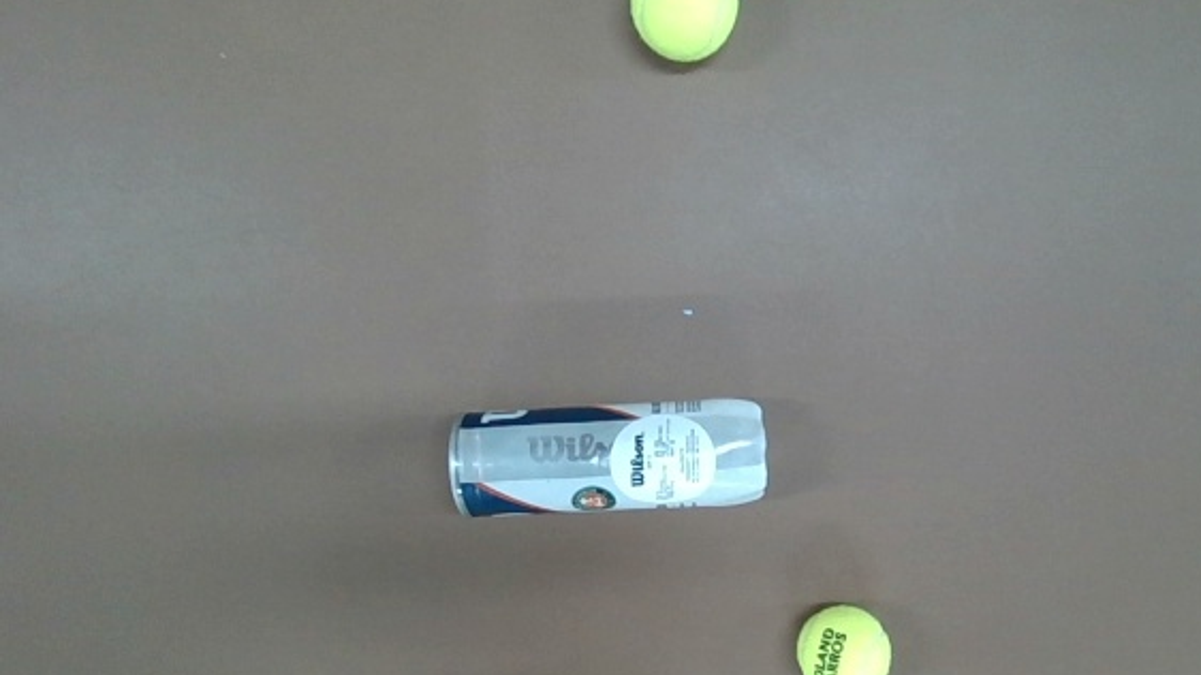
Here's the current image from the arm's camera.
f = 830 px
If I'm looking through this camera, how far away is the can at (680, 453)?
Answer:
around 54.6 cm
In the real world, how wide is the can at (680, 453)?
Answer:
around 6.9 cm
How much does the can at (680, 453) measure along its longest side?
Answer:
around 20.9 cm
